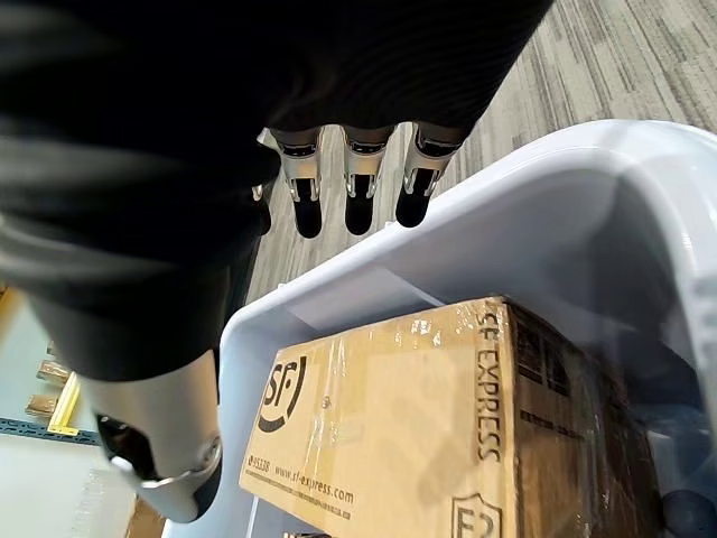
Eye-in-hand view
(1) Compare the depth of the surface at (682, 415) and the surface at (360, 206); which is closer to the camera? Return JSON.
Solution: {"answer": "surface at (360, 206)"}
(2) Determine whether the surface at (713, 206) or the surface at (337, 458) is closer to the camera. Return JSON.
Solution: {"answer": "surface at (713, 206)"}
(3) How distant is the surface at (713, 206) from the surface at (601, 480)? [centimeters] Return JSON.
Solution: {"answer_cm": 13.6}
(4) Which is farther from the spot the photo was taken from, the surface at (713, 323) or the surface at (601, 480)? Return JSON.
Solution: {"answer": "surface at (601, 480)"}
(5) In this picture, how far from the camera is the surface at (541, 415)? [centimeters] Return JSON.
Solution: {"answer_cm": 13.3}
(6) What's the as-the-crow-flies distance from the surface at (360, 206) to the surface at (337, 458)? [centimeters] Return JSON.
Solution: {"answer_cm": 12.5}
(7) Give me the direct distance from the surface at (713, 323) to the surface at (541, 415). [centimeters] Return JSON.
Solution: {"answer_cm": 8.2}
